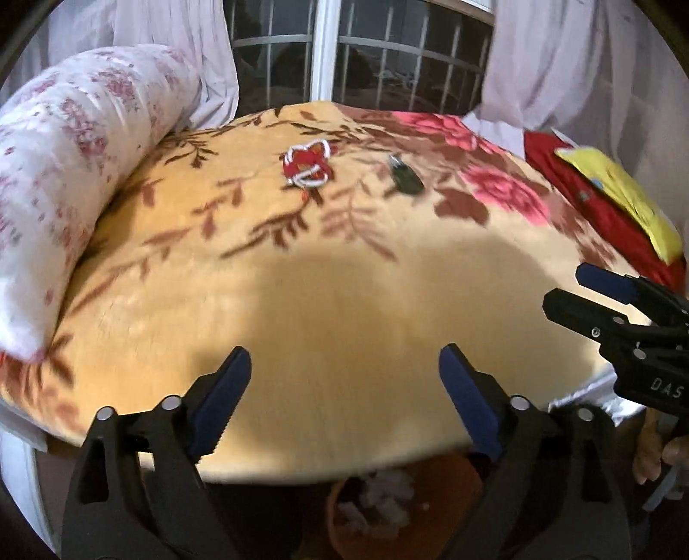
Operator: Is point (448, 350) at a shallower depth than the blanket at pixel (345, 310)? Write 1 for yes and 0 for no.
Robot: 1
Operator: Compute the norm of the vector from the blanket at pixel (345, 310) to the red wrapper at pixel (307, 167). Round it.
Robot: ~0.20 metres
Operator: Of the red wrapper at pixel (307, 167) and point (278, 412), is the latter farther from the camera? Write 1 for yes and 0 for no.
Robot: 0
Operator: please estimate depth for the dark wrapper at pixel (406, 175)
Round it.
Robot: ~0.33 metres
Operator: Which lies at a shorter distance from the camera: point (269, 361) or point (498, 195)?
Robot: point (269, 361)
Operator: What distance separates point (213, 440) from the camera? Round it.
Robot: ~0.07 metres
